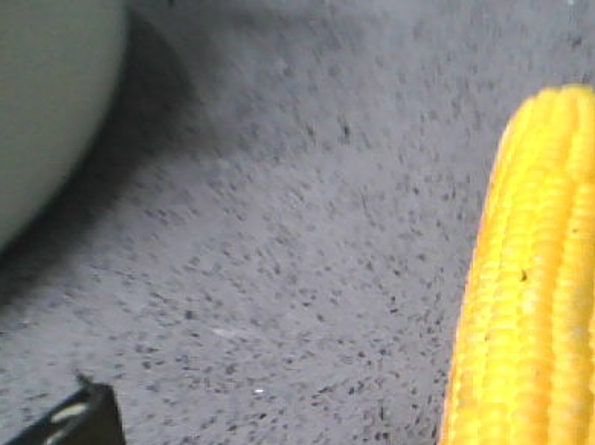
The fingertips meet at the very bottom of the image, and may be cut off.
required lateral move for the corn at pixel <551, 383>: right
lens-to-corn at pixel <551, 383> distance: 175 mm
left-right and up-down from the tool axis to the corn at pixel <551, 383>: 38 mm right, then 25 mm down
